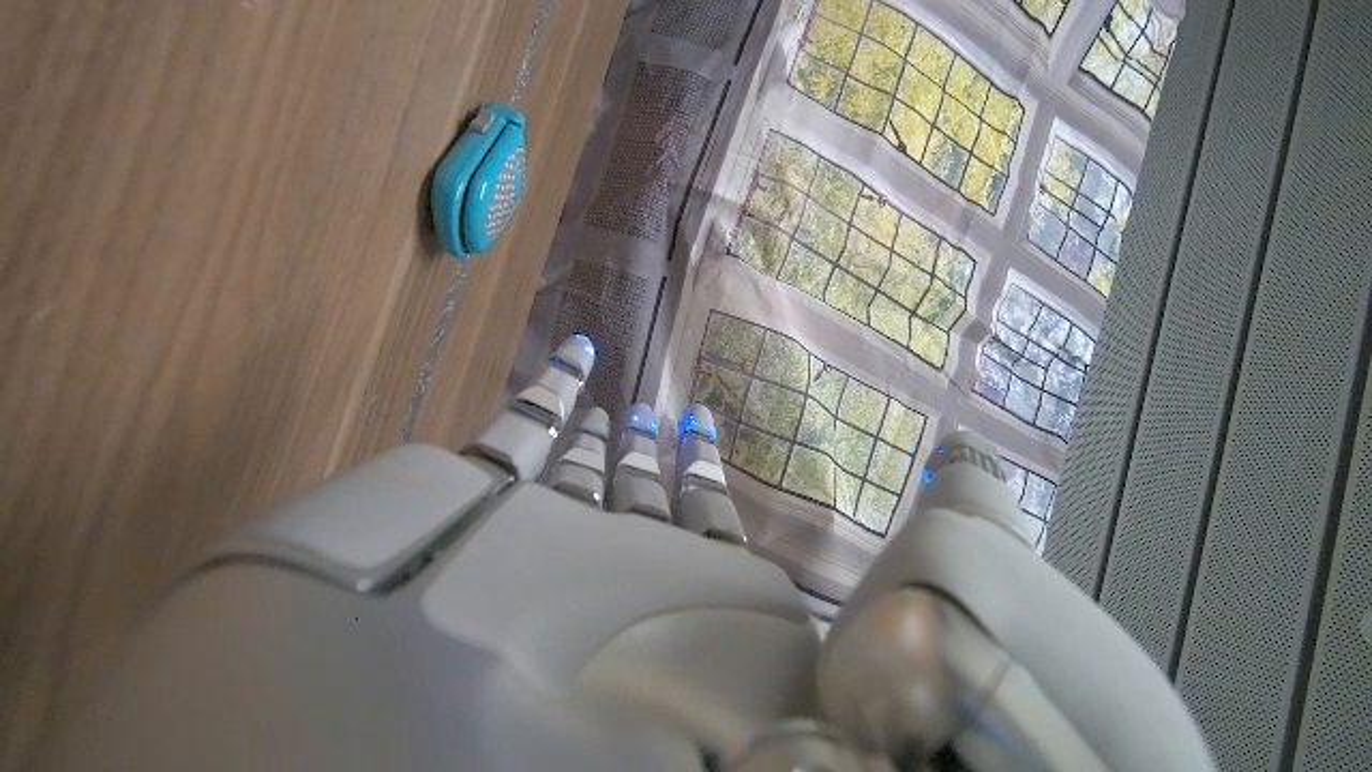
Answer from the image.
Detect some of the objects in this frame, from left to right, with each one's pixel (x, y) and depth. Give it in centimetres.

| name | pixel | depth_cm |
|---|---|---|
| teal plastic device | [479, 185] | 25.7 |
| grey perforated panel | [509, 189] | 28.6 |
| grey perforated panel | [612, 307] | 58.1 |
| grey perforated panel | [665, 106] | 58.8 |
| printed fabric curtain | [860, 234] | 61.6 |
| grey perforated panel | [1098, 453] | 132.9 |
| grey perforated panel | [1165, 500] | 122.4 |

